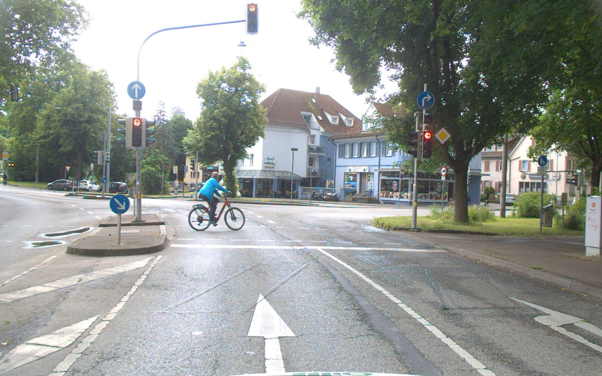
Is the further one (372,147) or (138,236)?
(372,147)

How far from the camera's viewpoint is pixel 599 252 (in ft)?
37.0

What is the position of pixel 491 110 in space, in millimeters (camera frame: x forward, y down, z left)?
(20365, -2850, -7466)

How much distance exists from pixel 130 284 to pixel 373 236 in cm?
949

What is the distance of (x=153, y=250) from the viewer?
1062 centimetres

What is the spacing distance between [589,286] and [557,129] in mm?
25936

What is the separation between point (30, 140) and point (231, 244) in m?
74.5

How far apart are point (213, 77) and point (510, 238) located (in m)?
31.1

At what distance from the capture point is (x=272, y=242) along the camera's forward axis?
13.0m

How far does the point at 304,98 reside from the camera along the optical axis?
71.6 m

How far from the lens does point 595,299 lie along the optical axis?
23.7 ft

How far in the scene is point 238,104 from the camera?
131 ft

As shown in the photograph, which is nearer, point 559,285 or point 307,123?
point 559,285

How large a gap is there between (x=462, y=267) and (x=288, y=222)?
10.5 metres

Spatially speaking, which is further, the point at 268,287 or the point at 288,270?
the point at 288,270

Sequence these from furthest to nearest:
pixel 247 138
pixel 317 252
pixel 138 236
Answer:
pixel 247 138 > pixel 138 236 > pixel 317 252

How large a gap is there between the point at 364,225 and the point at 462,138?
542 centimetres

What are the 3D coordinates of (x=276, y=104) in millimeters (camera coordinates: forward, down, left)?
(67390, -10163, 3924)

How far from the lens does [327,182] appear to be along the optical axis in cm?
6124

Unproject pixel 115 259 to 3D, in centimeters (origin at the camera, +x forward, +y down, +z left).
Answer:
(978, 138, 368)

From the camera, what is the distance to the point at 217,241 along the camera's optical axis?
12819 mm

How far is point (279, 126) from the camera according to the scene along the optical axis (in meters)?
64.1

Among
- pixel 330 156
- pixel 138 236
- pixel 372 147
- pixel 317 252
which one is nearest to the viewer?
pixel 317 252
